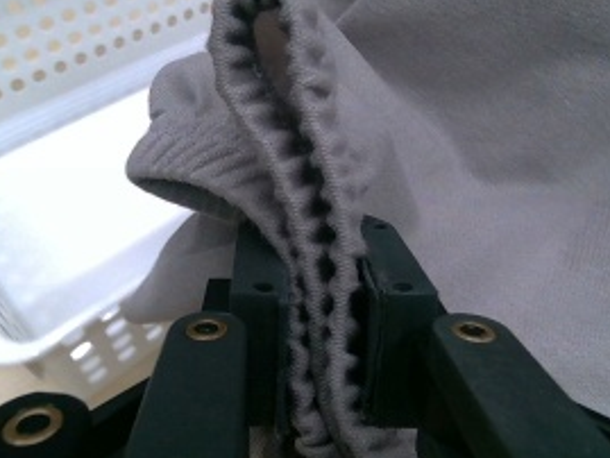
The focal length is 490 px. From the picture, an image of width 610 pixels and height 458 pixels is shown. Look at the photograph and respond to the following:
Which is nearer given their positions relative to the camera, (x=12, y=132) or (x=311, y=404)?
(x=311, y=404)

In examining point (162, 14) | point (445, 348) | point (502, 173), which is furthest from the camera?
point (162, 14)

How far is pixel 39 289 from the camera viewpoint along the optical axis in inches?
9.79

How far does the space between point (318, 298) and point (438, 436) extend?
2.9cm

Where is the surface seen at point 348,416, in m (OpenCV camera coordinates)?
(0.007, 0.031, 0.081)

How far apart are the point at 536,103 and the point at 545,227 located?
3.9 centimetres

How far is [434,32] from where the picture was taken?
14.9 cm

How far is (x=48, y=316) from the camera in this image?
241 mm

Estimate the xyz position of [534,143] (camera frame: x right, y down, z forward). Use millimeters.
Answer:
(73, -27, 163)

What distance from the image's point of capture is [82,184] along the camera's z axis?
291 millimetres

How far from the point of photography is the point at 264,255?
91mm

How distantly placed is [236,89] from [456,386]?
0.201ft

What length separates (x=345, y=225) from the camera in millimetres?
87

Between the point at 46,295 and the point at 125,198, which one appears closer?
the point at 46,295

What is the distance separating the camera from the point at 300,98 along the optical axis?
8.8 centimetres

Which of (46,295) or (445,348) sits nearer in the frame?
(445,348)

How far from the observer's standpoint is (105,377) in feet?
0.70

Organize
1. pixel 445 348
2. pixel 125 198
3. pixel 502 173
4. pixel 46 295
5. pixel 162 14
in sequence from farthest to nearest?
1. pixel 162 14
2. pixel 125 198
3. pixel 46 295
4. pixel 502 173
5. pixel 445 348

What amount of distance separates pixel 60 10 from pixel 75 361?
22.3 centimetres

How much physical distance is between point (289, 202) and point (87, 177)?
0.25 m

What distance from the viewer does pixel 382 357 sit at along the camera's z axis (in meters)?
0.08

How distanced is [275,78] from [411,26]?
0.08 metres

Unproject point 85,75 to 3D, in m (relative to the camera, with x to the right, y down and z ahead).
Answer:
(-0.151, -0.105, 0.327)
